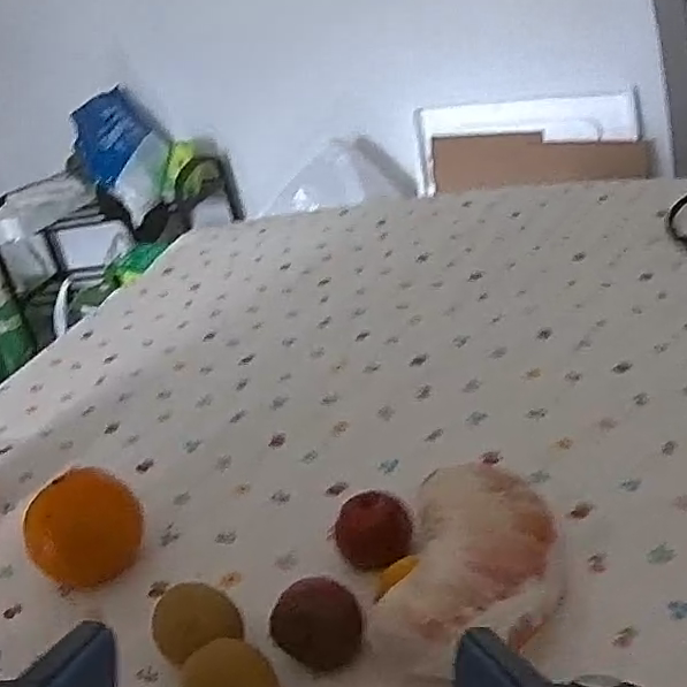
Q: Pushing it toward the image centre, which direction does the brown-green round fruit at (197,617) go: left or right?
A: Right.
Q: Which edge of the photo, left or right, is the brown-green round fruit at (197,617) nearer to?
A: Left.
